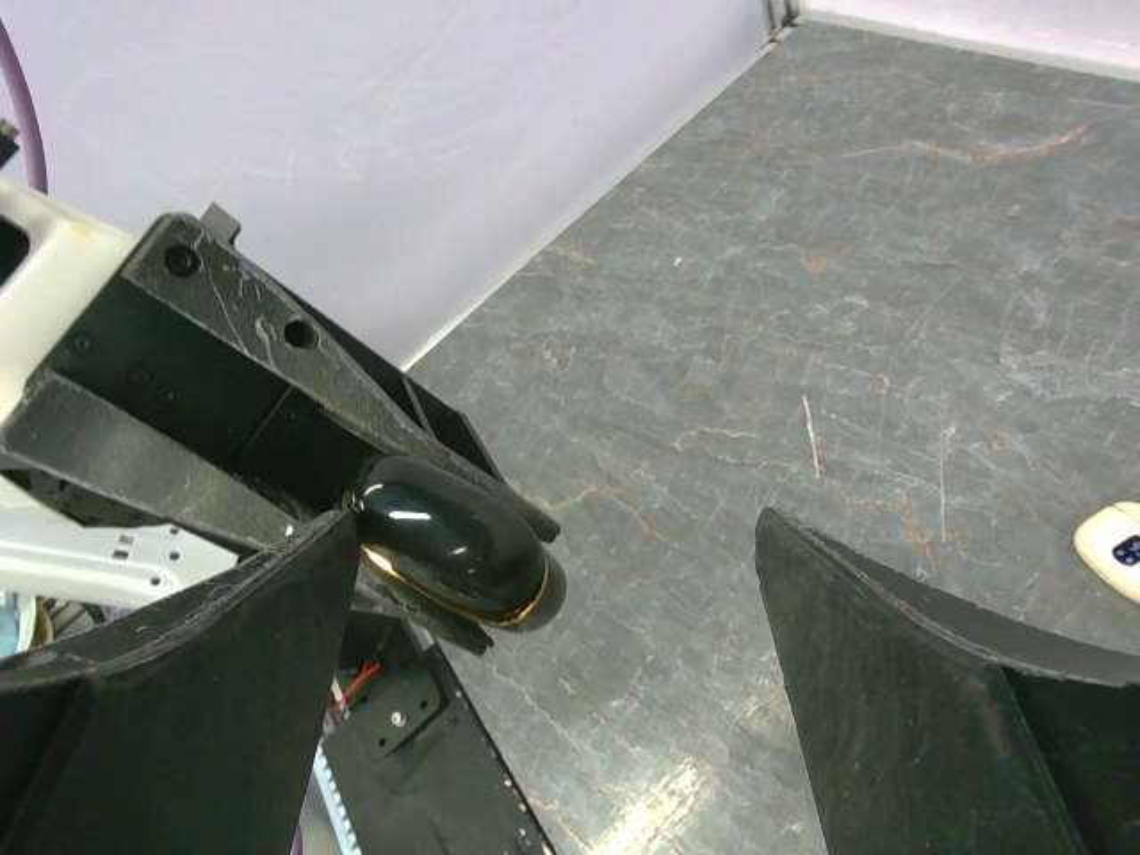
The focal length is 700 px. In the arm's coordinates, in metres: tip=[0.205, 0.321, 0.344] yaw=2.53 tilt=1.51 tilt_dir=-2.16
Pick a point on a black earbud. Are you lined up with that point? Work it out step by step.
Black earbud: pixel (440, 538)
Going straight down, the gripper lands at: (800, 782)
Error right in the image ≈ -0.022 m
Error up in the image ≈ -0.003 m
Image right, in the arm's axes = (cos(yaw), sin(yaw)) = (cos(2.53), sin(2.53)) = (-0.819, 0.574)
Image up, in the arm's axes = (-sin(yaw), cos(yaw)) = (-0.574, -0.819)
Move = error right × image right + error up × image up = -0.022 × (-0.819, 0.574) + (-0.003) × (-0.574, -0.819) = (0.020, -0.010) m
New position = tip + move = (0.205, 0.321) + (0.020, -0.010) = (0.225, 0.311) m
Length of the move = √(0.020² + (-0.010)²) = 0.022 m
Lined up (within 0.02 m)? 0.022 ≥ 0.02, so no
